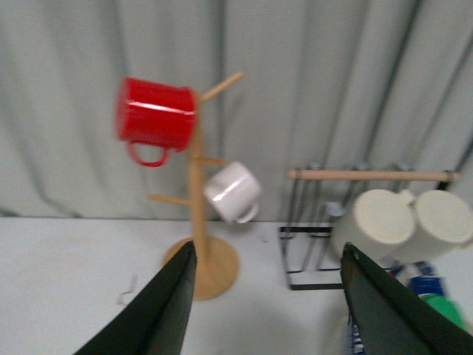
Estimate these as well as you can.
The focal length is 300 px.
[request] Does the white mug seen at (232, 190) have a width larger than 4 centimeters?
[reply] Yes.
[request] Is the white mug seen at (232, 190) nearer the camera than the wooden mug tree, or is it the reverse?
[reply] white mug
